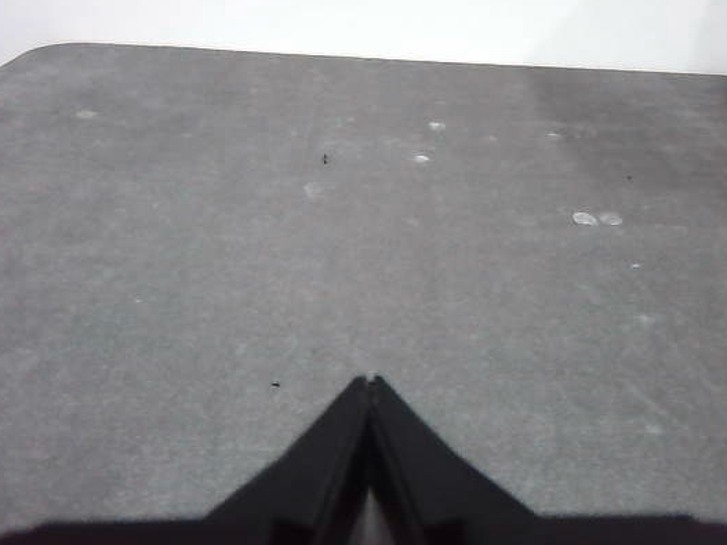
Which of the point at (215,415) and the point at (47,18) is the camera farther from? Answer: the point at (47,18)
How far off is the point at (146,387) from whoever took this picture? Report lengths in cm. Roughly is fine. Answer: approx. 28 cm
need distance the point at (146,387) to the point at (7,50)
Report lengths in cm. Roughly is fine. Answer: approx. 59 cm
